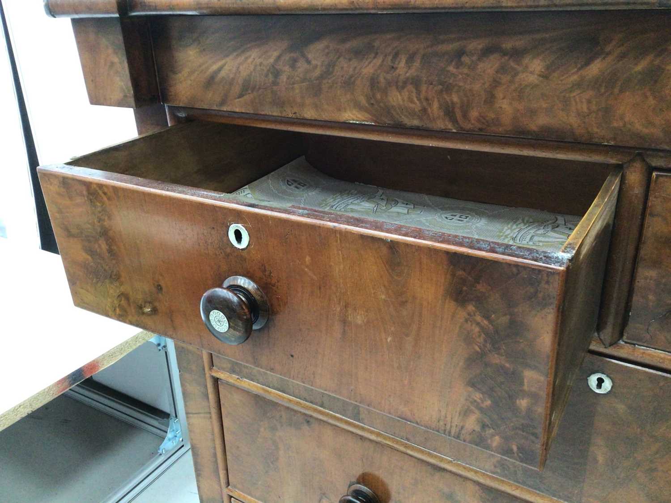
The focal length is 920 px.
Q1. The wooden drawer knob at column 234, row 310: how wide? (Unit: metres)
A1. 0.051m

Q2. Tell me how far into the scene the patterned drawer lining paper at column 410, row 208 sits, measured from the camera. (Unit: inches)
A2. 43.6in

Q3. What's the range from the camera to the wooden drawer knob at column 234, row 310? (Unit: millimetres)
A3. 838mm

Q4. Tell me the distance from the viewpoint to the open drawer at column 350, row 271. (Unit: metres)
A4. 0.784m

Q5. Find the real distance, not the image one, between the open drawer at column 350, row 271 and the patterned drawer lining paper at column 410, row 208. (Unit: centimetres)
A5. 34.0cm

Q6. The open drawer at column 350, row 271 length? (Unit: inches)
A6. 19.9in

